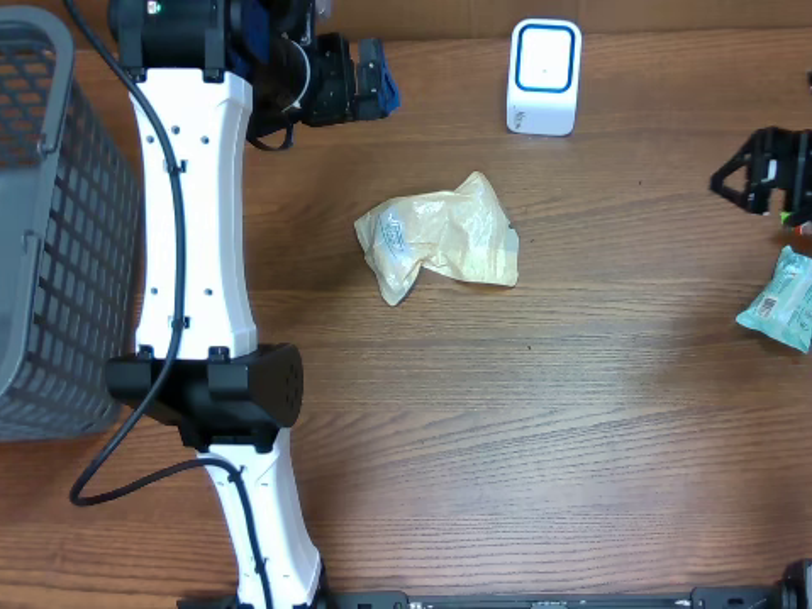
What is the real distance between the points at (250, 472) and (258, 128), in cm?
28.5
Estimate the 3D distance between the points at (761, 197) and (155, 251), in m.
0.45
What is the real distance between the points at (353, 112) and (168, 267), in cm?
22.5
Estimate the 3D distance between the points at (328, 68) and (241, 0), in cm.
16.0
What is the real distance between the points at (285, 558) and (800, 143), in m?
0.53
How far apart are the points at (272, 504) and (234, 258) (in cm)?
21.3
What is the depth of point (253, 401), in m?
0.49
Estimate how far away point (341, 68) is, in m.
0.63
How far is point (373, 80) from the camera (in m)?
0.64
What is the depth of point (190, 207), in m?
0.47
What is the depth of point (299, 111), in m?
0.63
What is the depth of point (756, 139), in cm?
61.5
